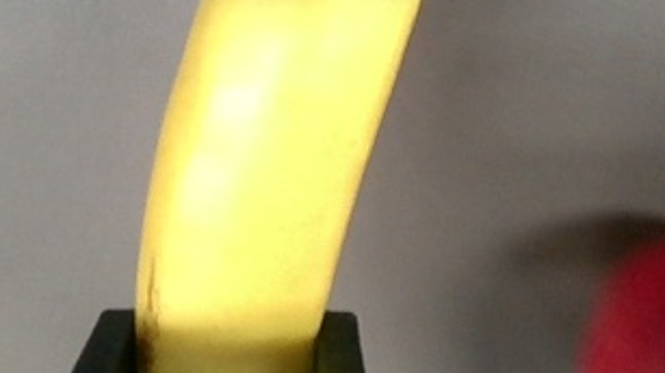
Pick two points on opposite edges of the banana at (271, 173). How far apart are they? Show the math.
Physical size ~ 3.4 cm
Edge pixels: (156, 149), (355, 192)
Apparent size = sqrt((355 - 156)**2 + (192 - 149)**2) = 204 px
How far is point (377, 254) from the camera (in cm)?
25.9
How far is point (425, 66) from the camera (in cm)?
24.3
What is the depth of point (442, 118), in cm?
24.6
